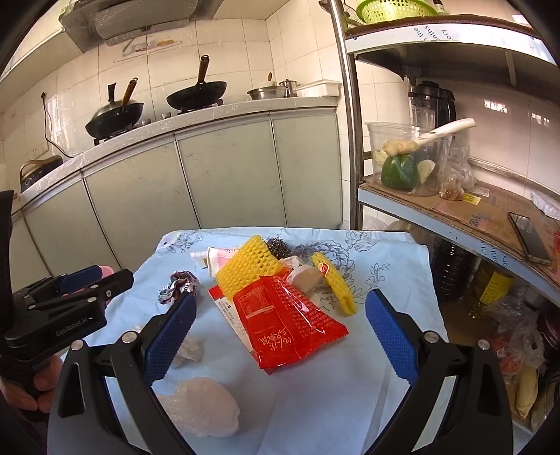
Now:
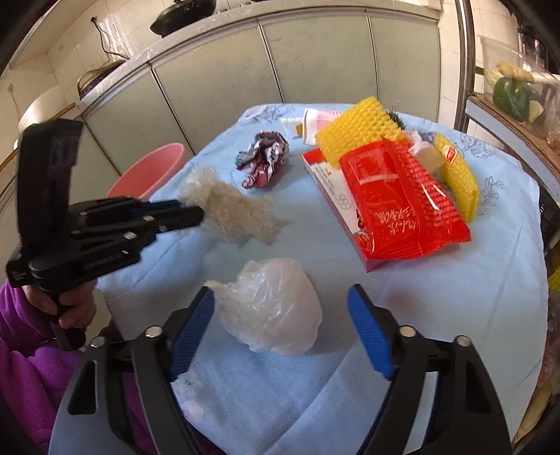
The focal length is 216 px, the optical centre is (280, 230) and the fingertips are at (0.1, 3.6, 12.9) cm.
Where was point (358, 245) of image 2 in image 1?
[255, 359]
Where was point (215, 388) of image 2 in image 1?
out of view
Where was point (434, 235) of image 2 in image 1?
[310, 341]
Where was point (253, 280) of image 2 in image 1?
[185, 393]
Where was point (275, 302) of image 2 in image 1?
[203, 404]
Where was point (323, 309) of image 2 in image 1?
[239, 405]
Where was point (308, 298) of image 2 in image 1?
[226, 399]
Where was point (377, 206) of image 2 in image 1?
[259, 333]
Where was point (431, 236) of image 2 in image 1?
[308, 343]
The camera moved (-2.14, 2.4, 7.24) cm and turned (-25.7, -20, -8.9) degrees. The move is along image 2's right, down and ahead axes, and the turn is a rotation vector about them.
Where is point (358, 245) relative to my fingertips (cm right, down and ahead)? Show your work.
Same point in image 1: (255, 359)
Lens distortion: too large to triangulate
Estimated depth ~ 14.8 cm
Right of the camera ~ 5.6 cm
Down from the camera ~ 1.1 cm
From the fingertips = (right, down, depth) - fingertips = (5.6, 1.1, 14.8) - (0.1, 3.6, 12.9) = (5.5, -2.5, 1.9) cm
Between the fingers? no
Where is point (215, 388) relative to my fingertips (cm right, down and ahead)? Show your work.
Same point in image 1: out of view, so can't triangulate
Estimated depth ~ 12.2 cm
Right of the camera ~ -4.8 cm
Down from the camera ~ 11.6 cm
From the fingertips = (right, down, depth) - fingertips = (-4.8, 11.6, 12.2) - (0.1, 3.6, 12.9) = (-4.9, 8.0, -0.7) cm
Between the fingers? no
